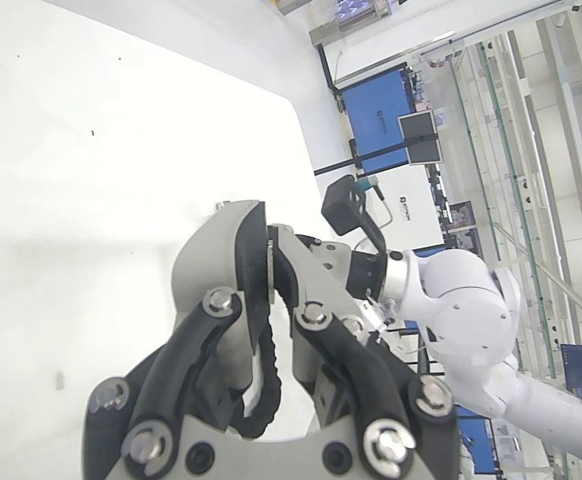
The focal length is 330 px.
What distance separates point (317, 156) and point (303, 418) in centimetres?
334.1

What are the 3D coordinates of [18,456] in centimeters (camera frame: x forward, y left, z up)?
(17.0, 15.5, -12.4)

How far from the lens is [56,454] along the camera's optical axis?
0.619ft

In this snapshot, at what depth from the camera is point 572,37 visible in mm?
4141

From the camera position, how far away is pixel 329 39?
4346 millimetres

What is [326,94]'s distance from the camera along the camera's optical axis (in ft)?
14.620

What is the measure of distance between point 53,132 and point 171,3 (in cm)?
202.1

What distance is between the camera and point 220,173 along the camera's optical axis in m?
0.452

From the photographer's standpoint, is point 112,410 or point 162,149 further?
point 162,149

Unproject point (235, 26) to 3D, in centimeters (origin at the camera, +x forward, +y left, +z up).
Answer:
(241.9, 42.6, 165.7)

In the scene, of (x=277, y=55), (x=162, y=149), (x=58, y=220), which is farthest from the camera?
(x=277, y=55)

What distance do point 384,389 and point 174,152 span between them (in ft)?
1.196

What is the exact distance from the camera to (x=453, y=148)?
5349mm

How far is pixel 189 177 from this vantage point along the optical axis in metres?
0.388

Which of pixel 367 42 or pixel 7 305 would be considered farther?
pixel 367 42

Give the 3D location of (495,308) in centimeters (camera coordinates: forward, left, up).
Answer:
(33.4, -20.4, -6.7)

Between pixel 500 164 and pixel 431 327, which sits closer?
pixel 431 327

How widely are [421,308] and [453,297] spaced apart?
0.035m

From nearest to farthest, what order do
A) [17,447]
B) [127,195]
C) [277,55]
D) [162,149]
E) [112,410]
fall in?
1. [112,410]
2. [17,447]
3. [127,195]
4. [162,149]
5. [277,55]

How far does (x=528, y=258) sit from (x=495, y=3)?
3.855 meters

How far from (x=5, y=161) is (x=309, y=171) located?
2.236 ft

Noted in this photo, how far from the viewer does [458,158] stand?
5.362 m

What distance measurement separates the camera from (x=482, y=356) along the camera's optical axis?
0.363 metres
